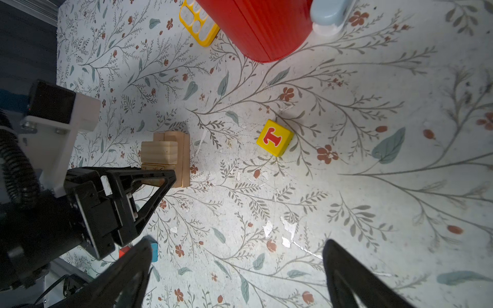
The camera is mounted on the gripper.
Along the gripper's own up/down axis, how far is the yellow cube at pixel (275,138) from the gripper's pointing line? up: 0.016 meters
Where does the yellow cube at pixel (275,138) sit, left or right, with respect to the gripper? right
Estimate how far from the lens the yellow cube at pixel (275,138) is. roughly 0.183 meters
